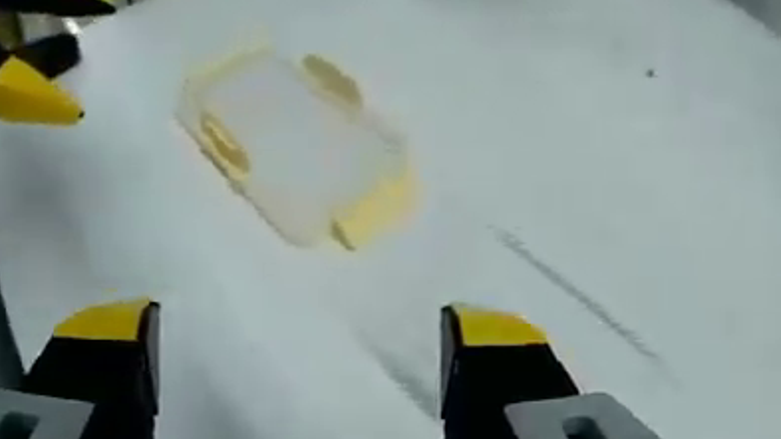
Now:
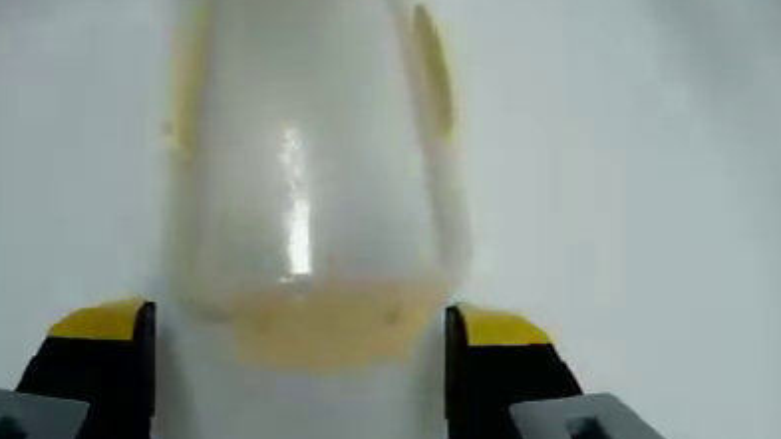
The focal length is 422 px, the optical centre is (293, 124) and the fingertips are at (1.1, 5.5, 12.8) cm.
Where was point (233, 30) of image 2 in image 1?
[221, 111]
